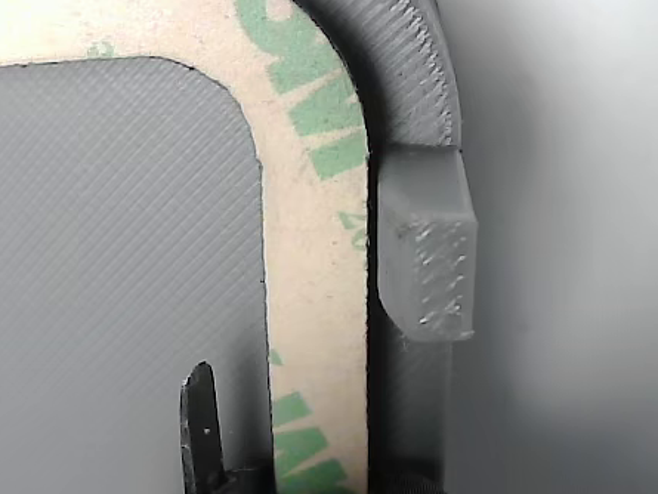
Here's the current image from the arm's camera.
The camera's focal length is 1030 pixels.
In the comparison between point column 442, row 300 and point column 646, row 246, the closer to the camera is point column 442, row 300.
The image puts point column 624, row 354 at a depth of 173 mm.
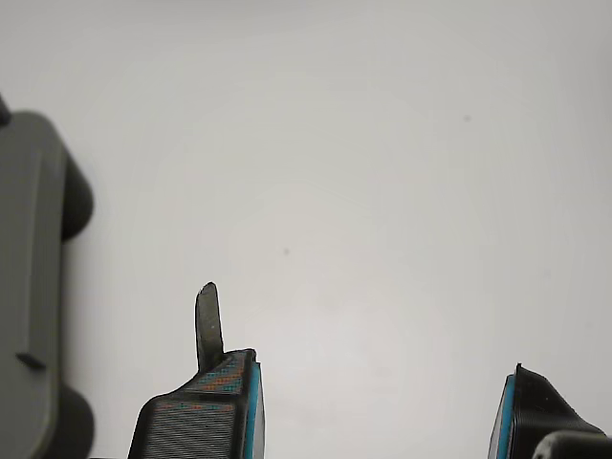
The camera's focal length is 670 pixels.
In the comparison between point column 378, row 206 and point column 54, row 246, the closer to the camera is point column 54, row 246.
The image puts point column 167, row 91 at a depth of 352 mm.
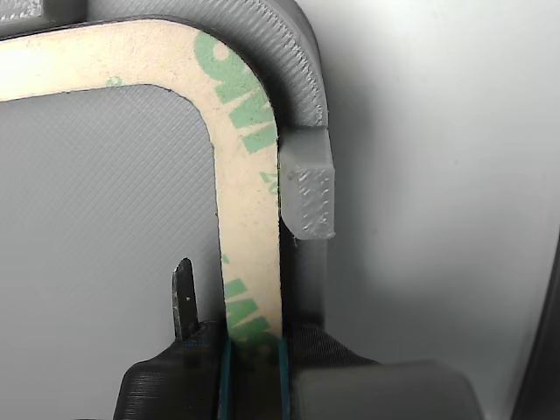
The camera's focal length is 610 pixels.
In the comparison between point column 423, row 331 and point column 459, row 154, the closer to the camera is point column 459, row 154.
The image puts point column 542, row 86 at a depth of 154 mm.
